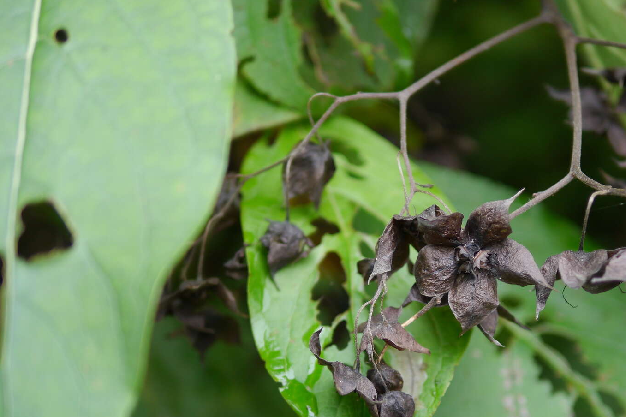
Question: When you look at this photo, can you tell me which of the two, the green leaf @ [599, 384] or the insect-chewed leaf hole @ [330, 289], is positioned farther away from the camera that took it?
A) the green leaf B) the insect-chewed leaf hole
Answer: A)

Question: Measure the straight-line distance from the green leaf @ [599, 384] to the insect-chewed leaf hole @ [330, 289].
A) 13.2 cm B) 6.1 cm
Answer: B)

